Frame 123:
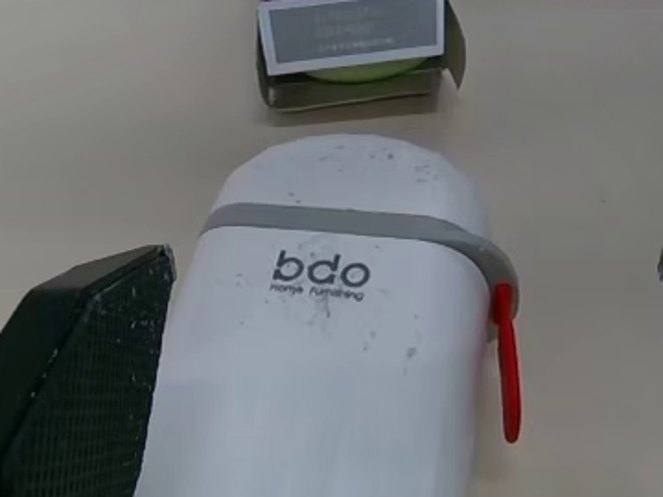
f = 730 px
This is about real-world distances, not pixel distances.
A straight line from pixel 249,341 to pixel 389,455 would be 3 centimetres long.
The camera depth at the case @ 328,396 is 13 centimetres.
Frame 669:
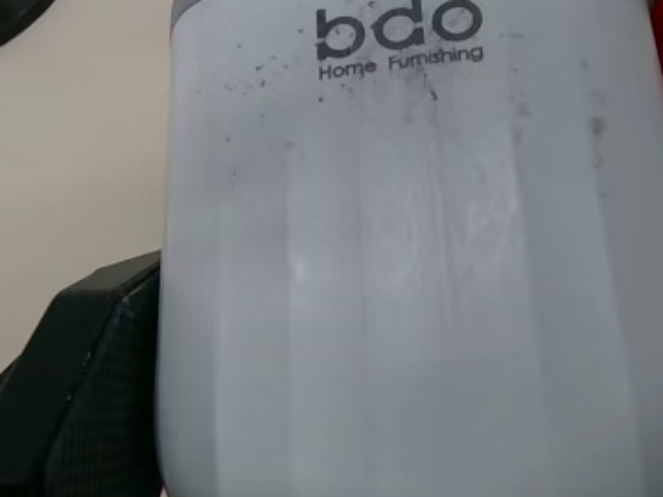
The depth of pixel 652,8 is 9 centimetres.
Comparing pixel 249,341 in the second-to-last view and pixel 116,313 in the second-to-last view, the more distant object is pixel 249,341 in the second-to-last view.
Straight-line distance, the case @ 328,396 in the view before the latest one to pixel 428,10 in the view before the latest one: 14 centimetres.
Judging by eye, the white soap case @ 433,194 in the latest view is 7 centimetres from the camera.
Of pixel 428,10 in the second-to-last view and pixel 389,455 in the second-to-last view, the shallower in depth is pixel 389,455 in the second-to-last view.
